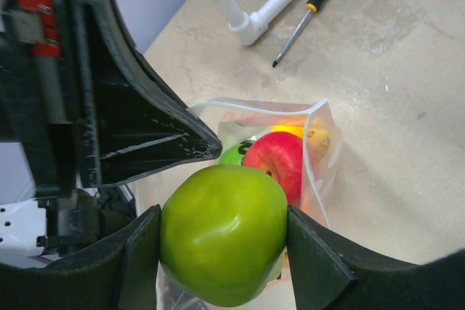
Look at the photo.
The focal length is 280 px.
> right shift needed to reach the screwdriver at (298, 28)?
yep
> What's the distance from my viewpoint to the green apple at (224, 232) (centimeters)? Use a full sentence.
From where the picture was taken, the green apple at (224, 232) is about 11.0cm away.
> From the fingertips, how far forward (along the gripper axis) is the screwdriver at (298, 28) (centimeters)? Use a full sentence.
Ignoring sideways offset, the screwdriver at (298, 28) is ahead of the fingertips along the gripper's axis by 34.9cm.
